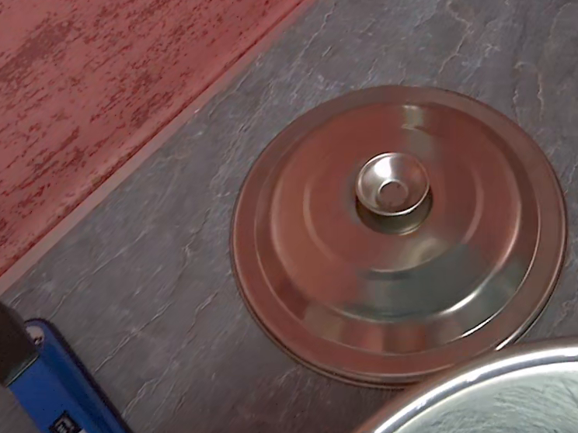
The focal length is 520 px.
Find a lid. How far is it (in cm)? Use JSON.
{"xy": [400, 233], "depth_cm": 39.5}
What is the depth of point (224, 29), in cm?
56.9
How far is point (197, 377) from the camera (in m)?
0.37
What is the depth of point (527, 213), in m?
0.40
